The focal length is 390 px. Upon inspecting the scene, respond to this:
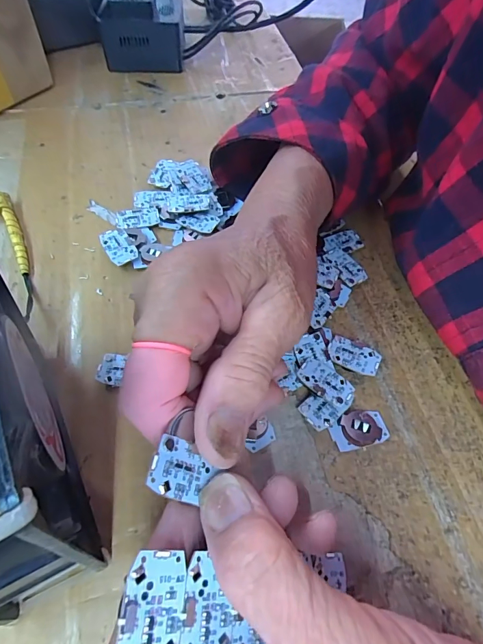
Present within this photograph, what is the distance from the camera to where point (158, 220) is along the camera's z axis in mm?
276

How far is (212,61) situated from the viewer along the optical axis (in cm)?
41.8

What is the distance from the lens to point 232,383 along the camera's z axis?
13.5 cm

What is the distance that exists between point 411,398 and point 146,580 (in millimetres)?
168

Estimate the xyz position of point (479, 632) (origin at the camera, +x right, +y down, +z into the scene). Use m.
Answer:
(0.099, 0.130, 0.163)

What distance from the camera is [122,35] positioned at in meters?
0.360

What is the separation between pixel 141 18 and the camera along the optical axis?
0.352m

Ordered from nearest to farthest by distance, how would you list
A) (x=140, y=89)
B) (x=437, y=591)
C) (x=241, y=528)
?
(x=241, y=528)
(x=437, y=591)
(x=140, y=89)

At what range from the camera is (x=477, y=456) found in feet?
0.662

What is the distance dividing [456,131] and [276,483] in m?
0.216

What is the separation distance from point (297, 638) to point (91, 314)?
7.75 inches

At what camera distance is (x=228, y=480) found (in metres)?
0.128

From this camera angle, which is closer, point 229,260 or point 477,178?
point 229,260

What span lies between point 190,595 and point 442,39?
0.297 metres

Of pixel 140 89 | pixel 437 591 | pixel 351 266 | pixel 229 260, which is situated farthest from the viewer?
pixel 140 89

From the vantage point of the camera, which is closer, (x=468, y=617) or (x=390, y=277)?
(x=468, y=617)

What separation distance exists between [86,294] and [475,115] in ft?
0.803

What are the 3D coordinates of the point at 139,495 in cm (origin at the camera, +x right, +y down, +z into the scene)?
(-4.9, 8.2, 18.5)

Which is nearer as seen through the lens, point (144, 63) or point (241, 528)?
point (241, 528)

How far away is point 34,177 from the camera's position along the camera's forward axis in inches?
11.77

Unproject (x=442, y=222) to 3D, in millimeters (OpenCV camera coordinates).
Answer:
(108, -53, 208)

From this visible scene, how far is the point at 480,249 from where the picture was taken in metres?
0.199

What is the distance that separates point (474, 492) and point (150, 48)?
17.19 inches
